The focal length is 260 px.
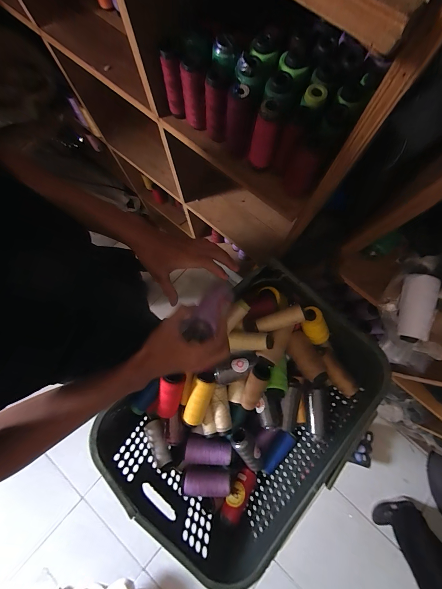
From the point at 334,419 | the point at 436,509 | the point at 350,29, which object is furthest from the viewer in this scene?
the point at 436,509

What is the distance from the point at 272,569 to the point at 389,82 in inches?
66.69

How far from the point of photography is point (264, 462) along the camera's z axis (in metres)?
0.657

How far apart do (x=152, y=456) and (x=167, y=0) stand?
0.836 m

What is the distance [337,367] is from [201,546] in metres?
0.451

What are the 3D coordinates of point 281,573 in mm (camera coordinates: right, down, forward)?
(264, 1185, 1213)

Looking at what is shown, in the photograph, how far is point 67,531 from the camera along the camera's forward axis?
1260mm

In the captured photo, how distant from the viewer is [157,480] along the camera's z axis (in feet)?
1.984

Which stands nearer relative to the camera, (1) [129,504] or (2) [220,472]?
(1) [129,504]

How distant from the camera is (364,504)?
124.6 cm

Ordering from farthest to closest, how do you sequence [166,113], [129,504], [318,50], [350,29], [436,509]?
[436,509] → [129,504] → [166,113] → [318,50] → [350,29]

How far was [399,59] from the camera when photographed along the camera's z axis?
0.187 m

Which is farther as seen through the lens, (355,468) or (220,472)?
(355,468)

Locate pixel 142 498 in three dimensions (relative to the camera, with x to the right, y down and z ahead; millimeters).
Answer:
(-150, 391, 543)

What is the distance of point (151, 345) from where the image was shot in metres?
0.365

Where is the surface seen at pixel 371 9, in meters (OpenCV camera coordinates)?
(0.103, -0.196, 0.157)

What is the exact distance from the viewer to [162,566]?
1.234m

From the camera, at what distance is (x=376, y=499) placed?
4.080ft

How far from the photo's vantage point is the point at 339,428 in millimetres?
595

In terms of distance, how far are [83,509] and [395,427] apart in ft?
4.876

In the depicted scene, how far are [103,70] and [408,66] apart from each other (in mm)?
544

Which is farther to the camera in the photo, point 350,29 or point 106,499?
point 106,499

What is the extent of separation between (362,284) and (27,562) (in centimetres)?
175.6
